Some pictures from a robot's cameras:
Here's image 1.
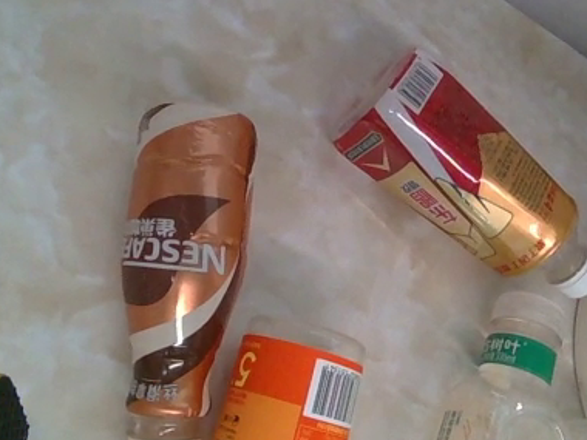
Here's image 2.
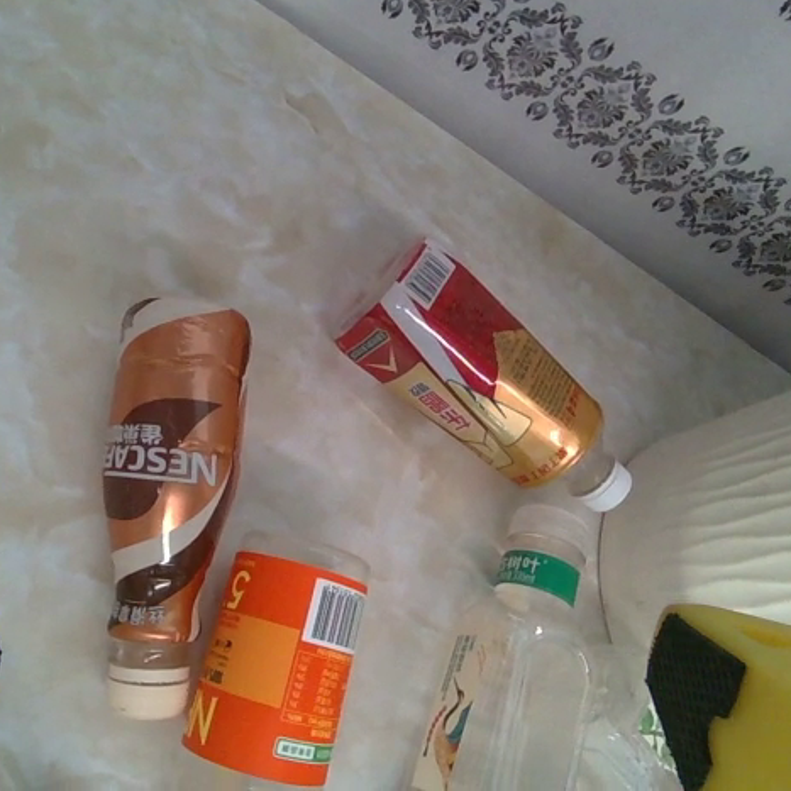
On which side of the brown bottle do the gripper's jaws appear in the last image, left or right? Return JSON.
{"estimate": "right"}

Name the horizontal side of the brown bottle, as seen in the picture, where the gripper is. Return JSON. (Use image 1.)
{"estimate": "right"}

